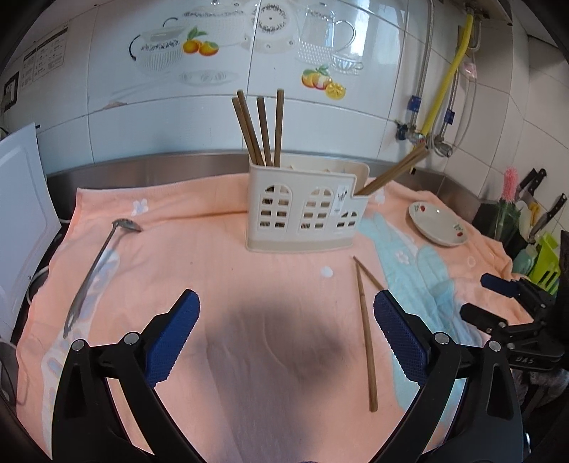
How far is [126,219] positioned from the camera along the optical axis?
0.992 ft

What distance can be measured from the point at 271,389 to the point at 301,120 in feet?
1.443

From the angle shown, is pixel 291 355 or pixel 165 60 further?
pixel 165 60

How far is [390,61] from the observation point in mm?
340

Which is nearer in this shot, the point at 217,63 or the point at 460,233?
the point at 217,63

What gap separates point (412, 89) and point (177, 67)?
0.520 m

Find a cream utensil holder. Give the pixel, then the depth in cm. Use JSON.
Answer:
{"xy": [305, 209], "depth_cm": 31.2}

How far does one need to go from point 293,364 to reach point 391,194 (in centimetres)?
48.1

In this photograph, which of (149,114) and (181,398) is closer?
(181,398)

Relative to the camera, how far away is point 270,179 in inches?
10.82

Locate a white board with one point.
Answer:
(21, 220)

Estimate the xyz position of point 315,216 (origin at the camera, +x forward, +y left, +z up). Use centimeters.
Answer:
(32.2, -4.2, 2.1)

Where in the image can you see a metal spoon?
[81,292]

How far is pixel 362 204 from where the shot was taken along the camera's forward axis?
13.16 inches

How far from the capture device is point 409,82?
14.90 inches

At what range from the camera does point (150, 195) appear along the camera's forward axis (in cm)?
36.3

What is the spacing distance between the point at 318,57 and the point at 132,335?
46.5 cm

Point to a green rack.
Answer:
(541, 256)

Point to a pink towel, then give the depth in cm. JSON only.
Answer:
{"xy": [220, 270], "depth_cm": 30.1}

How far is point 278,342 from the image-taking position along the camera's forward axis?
0.229m

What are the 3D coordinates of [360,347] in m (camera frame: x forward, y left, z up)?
(0.232, -0.091, -0.144)

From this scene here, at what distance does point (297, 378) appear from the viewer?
7.70 inches
